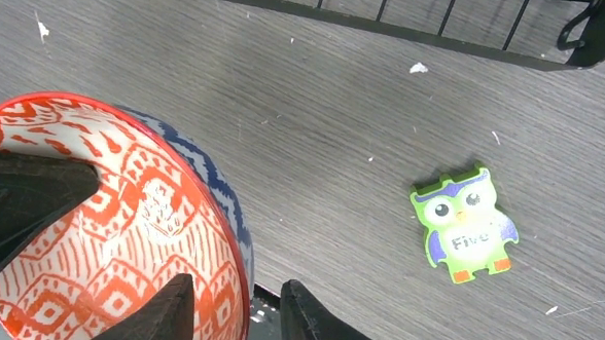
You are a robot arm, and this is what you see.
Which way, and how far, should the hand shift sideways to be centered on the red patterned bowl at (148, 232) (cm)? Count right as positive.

-3.8

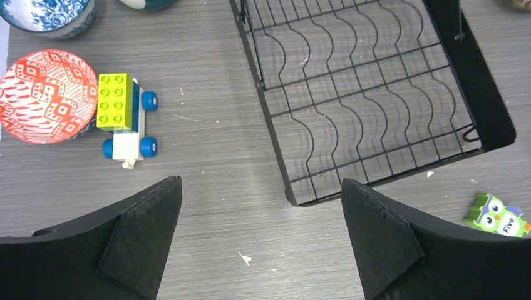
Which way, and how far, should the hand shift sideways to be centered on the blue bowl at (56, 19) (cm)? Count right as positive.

-29.2

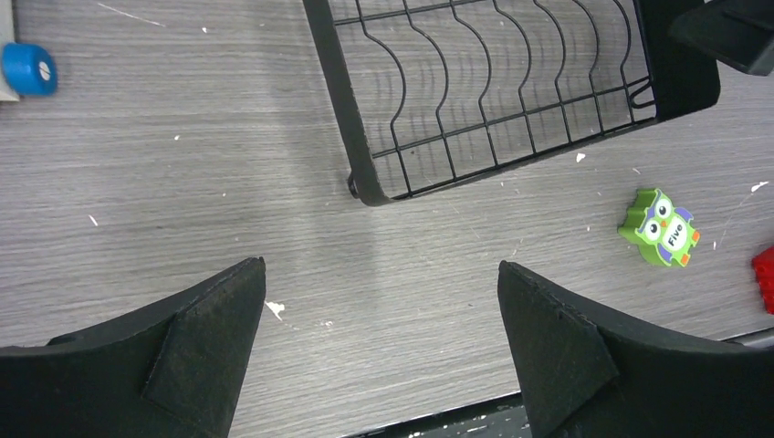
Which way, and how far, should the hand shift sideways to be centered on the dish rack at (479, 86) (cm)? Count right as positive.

7.6

